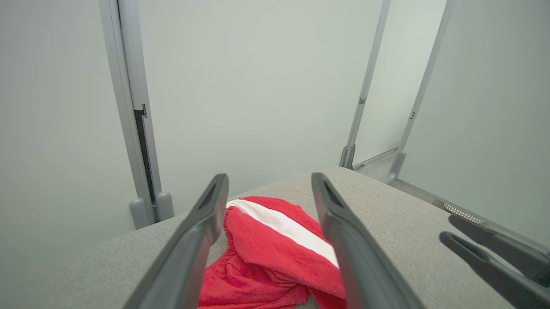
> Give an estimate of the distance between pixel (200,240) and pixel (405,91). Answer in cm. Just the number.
159.8
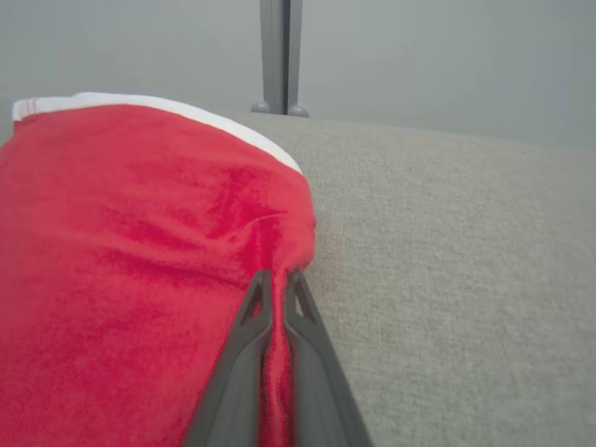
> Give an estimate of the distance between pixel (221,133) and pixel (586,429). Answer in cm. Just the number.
16.7
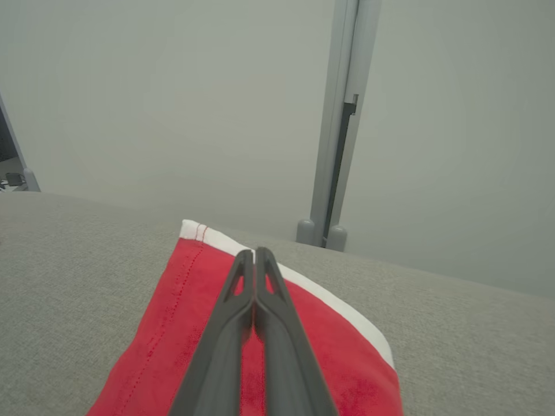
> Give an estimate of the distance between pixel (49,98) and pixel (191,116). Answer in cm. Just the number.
45.1
